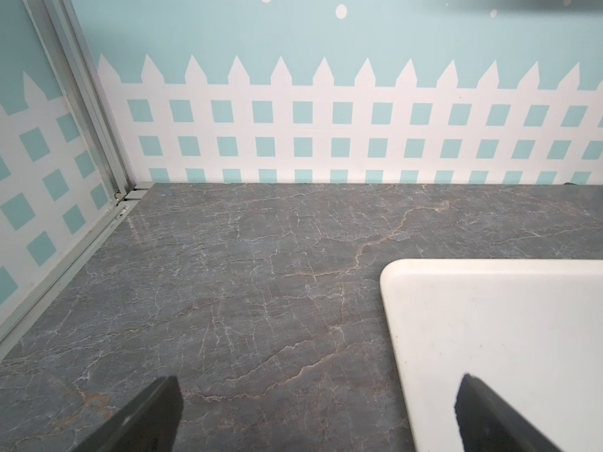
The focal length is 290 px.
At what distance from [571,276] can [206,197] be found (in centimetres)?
44.1

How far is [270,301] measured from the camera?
273mm

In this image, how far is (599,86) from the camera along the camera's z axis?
412 millimetres

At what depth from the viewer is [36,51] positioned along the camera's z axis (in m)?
0.360

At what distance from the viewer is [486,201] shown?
0.406 meters

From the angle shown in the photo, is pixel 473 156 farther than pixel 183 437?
Yes

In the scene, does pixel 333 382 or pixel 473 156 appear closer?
pixel 333 382

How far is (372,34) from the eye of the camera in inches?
15.28

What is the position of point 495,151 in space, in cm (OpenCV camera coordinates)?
(32.0, -11.4, 46.6)

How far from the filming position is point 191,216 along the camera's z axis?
0.385 metres

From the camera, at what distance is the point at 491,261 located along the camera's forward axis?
0.951ft

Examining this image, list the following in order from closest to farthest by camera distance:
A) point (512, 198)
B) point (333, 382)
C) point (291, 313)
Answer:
point (333, 382) → point (291, 313) → point (512, 198)

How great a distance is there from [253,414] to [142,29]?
0.441m

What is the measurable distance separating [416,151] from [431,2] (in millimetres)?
186

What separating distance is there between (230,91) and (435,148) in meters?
0.329

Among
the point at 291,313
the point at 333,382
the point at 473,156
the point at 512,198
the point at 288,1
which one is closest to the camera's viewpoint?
the point at 333,382

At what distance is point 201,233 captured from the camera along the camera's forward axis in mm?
356

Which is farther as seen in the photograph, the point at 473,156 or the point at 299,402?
the point at 473,156

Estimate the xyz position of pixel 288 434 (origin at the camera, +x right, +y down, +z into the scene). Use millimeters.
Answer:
(-8, 126, 187)

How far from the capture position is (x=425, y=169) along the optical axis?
485mm

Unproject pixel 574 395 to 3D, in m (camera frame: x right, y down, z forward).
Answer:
(0.193, 0.113, 0.194)

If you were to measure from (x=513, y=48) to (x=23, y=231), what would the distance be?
650mm

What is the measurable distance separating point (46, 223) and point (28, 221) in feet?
0.073
